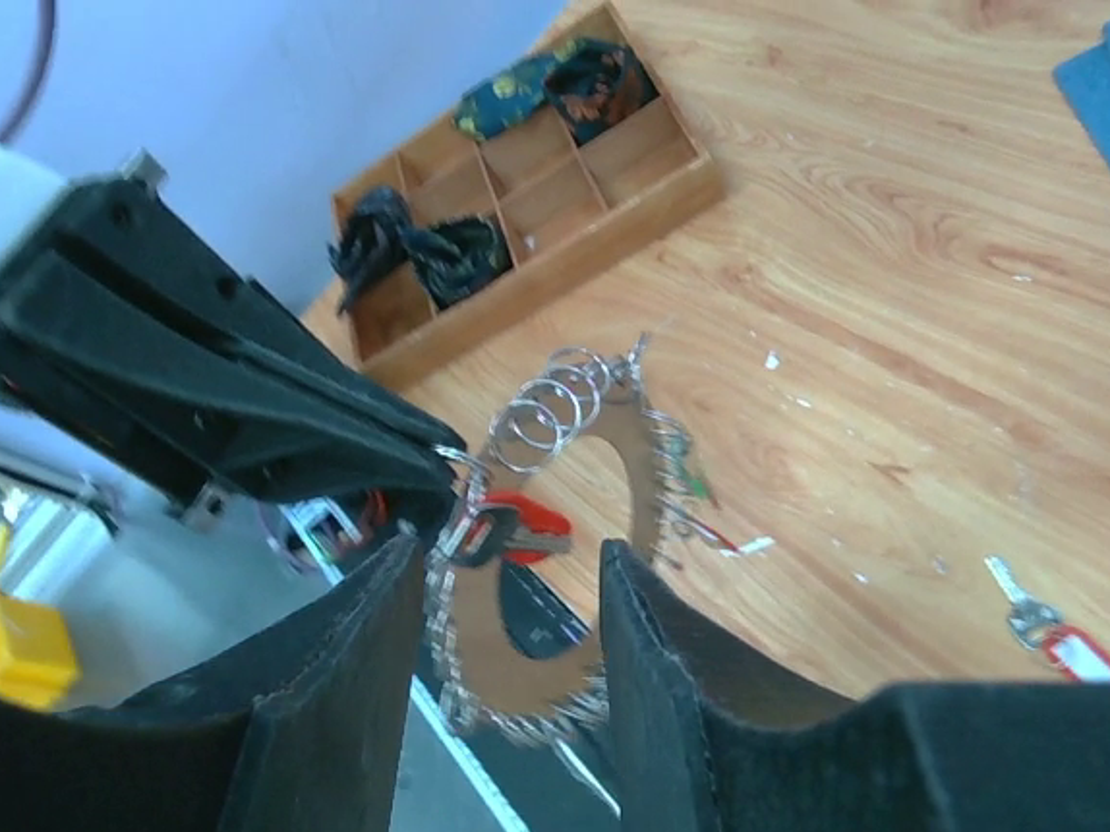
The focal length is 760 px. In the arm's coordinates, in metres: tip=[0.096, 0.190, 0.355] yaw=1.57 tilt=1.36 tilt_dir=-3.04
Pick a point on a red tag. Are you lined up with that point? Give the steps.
Red tag: pixel (1070, 647)
Spot straight below the gripper: (813, 742)
Error right in the picture ~ 0.136 m
Error up in the picture ~ 0.038 m
Picture right, in the arm's axes = (cos(yaw), sin(yaw)) = (cos(1.57), sin(1.57)) = (0.001, 1.000)
Picture up, in the arm's axes = (-sin(yaw), cos(yaw)) = (-1.000, 0.001)
Move = error right * picture right + error up * picture up = 0.136 * (0.001, 1.000) + 0.038 * (-1.000, 0.001) = (-0.038, 0.136) m
New position = tip + move = (0.096, 0.190) + (-0.038, 0.136) = (0.058, 0.326) m
Distance to move = sqrt((-0.038)**2 + 0.136**2) = 0.141 m
Lined up (within 0.02 m)? 0.141 >= 0.02, so no
